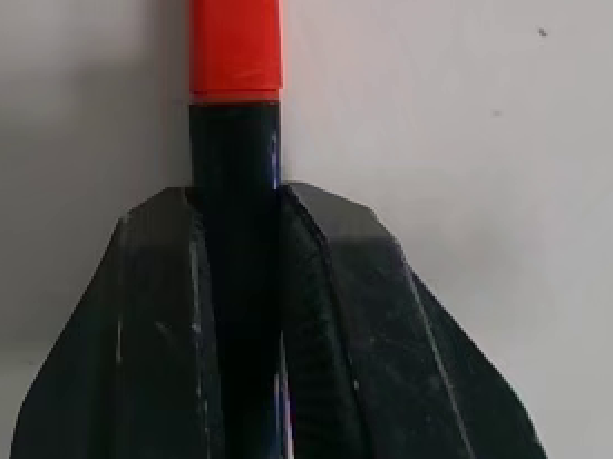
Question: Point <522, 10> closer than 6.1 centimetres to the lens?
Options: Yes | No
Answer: No

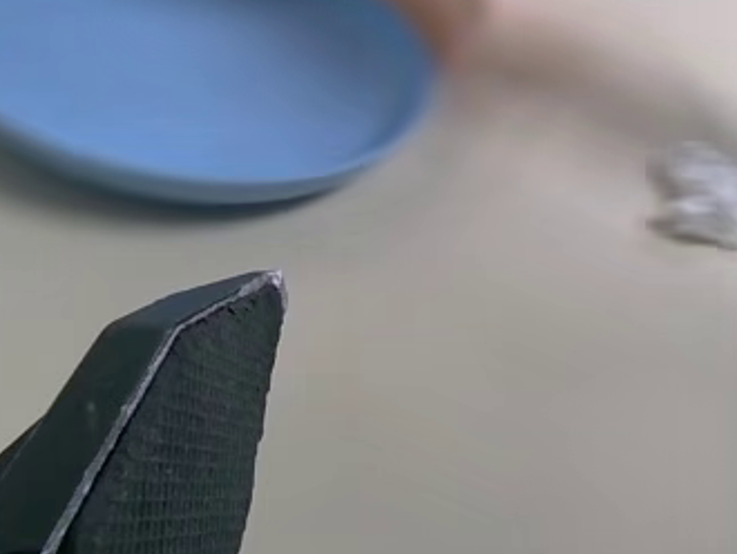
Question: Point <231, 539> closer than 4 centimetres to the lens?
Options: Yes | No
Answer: No

